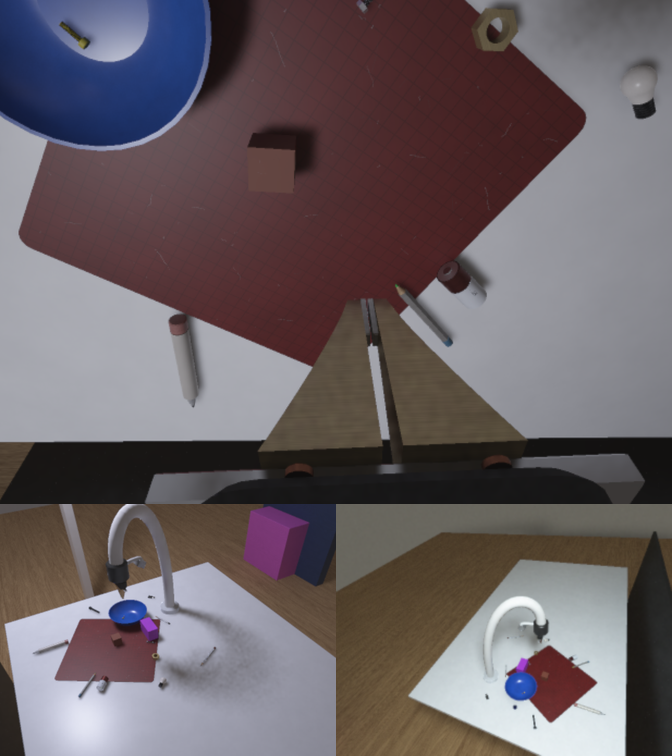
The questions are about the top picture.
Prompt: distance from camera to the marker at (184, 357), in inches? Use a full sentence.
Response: The marker at (184, 357) is at a depth of 17.5 in.

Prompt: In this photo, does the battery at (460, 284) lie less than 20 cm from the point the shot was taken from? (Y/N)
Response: N

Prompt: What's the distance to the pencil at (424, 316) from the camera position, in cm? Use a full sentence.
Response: The pencil at (424, 316) sits 43.7 cm from the camera.

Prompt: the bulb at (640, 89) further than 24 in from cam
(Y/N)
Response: N

